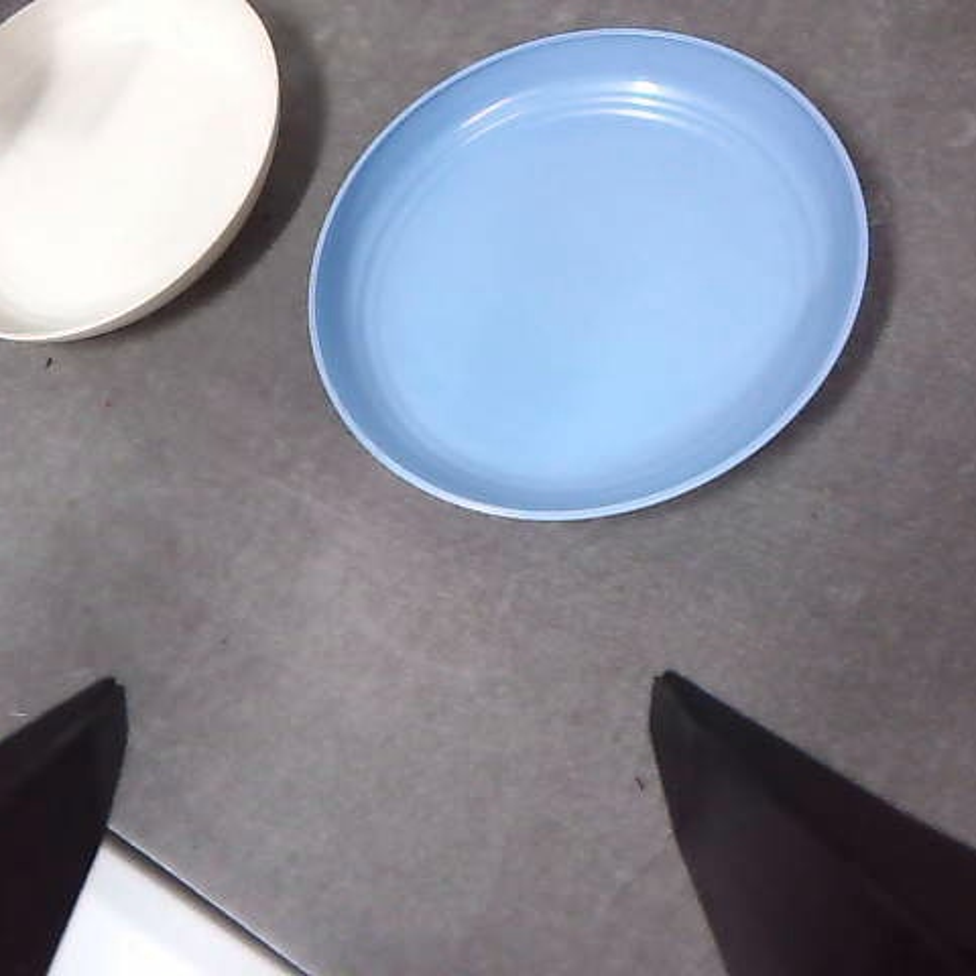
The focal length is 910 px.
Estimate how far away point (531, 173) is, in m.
0.373
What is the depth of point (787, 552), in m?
0.305
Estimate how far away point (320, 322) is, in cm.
36.2
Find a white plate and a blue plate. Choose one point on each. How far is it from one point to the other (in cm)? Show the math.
White plate: pixel (57, 218), depth ≈ 44.2 cm
Blue plate: pixel (586, 283), depth ≈ 35.3 cm
Gap in the image plane ≈ 24.0 cm
Depth gap = 44.2 - 35.3 = 8.9 cm
Straight-line distance = √(gap in the image plane² + depth gap²) = √(24.0² + 8.9²) = 25.6 cm
